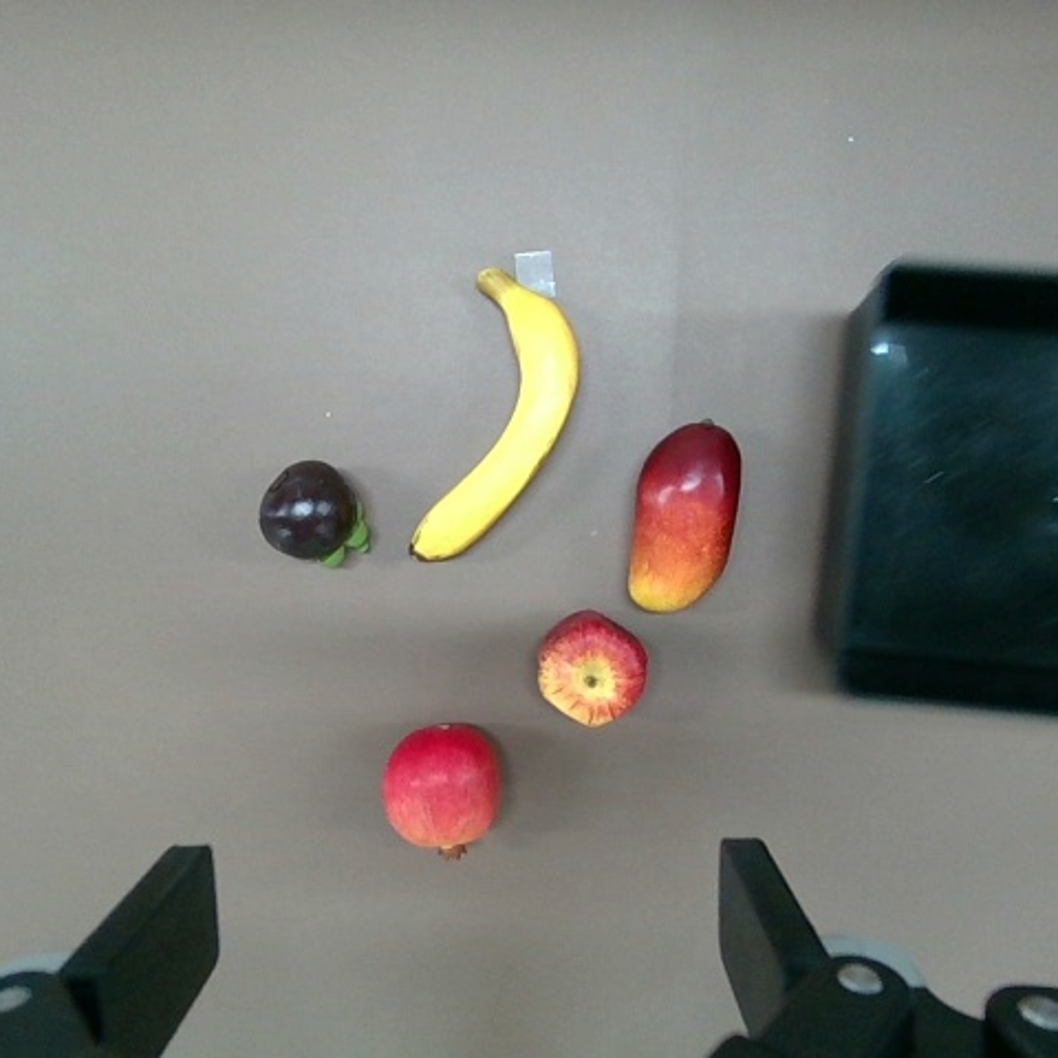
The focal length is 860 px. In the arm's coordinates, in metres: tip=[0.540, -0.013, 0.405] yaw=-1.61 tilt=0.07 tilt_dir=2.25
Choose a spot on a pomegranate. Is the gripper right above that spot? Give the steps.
Pomegranate: at (444, 770)
Where the gripper would land: (542, 550)
Gap right in the image ≈ -0.061 m
Gap up in the image ≈ -0.125 m
Image right, in the arm's axes = (cos(yaw), sin(yaw)) = (cos(-1.61), sin(-1.61)) = (-0.039, -0.999)
Image up, in the arm's axes = (-sin(yaw), cos(yaw)) = (0.999, -0.039)
Move = gap right * image right + gap up * image up = -0.061 * (-0.039, -0.999) + (-0.125) * (0.999, -0.039) = (-0.122, 0.066) m
New position = tip + move = (0.540, -0.013) + (-0.122, 0.066) = (0.418, 0.053) m
Distance to move = sqrt((-0.122)^2 + 0.066^2) = 0.139 m
Lined up (within 0.02 m)? 0.139 >= 0.02, so no
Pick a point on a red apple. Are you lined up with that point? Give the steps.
Red apple: at (591, 655)
Where the gripper would land: (542, 550)
Gap right in the image ≈ 0.031 m
Gap up in the image ≈ -0.056 m
Image right, in the arm's axes = (cos(yaw), sin(yaw)) = (cos(-1.61), sin(-1.61)) = (-0.039, -0.999)
Image up, in the arm's axes = (-sin(yaw), cos(yaw)) = (0.999, -0.039)
Move = gap right * image right + gap up * image up = 0.031 * (-0.039, -0.999) + (-0.056) * (0.999, -0.039) = (-0.057, -0.029) m
New position = tip + move = (0.540, -0.013) + (-0.057, -0.029) = (0.483, -0.042) m
Distance to move = sqrt((-0.057)^2 + (-0.029)^2) = 0.064 m
Lined up (within 0.02 m)? 0.064 >= 0.02, so no
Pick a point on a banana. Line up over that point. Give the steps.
Banana: at (543, 336)
Where the gripper would land: (542, 550)
Gap right in the image ≈ 0.005 m
Gap up in the image ≈ 0.137 m
Image right, in the arm's axes = (cos(yaw), sin(yaw)) = (cos(-1.61), sin(-1.61)) = (-0.039, -0.999)
Image up, in the arm's axes = (-sin(yaw), cos(yaw)) = (0.999, -0.039)
Move = gap right * image right + gap up * image up = 0.005 * (-0.039, -0.999) + 0.137 * (0.999, -0.039) = (0.137, -0.010) m
New position = tip + move = (0.540, -0.013) + (0.137, -0.010) = (0.677, -0.023) m
Distance to move = sqrt(0.137^2 + (-0.010)^2) = 0.137 m
Lined up before moving (within 0.02 m)? 0.137 >= 0.02, so no
